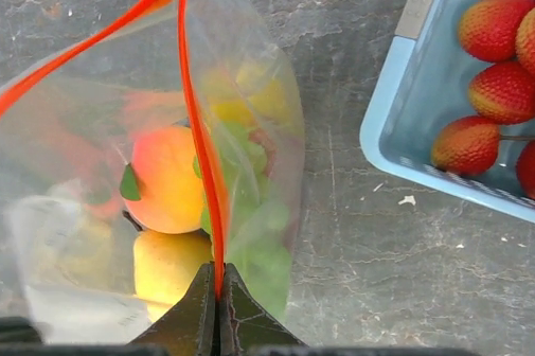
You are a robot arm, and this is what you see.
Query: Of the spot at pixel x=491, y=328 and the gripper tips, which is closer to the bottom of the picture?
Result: the spot at pixel x=491, y=328
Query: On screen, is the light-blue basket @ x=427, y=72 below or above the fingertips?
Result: above
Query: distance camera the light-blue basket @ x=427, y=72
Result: 27.2 centimetres
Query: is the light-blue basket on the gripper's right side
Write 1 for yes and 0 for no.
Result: 1
